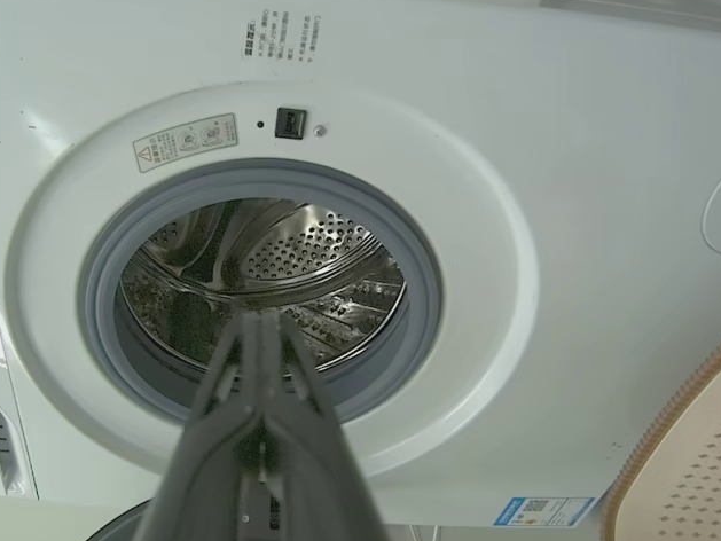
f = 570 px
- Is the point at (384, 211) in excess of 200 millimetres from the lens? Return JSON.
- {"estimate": true}
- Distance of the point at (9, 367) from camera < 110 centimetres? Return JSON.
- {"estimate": true}
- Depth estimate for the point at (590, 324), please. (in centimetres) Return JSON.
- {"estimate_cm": 57.5}
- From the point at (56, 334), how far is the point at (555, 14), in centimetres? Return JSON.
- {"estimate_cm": 48.3}
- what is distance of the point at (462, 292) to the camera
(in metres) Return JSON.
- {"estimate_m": 0.549}
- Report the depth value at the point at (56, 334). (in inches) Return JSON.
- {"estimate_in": 19.8}
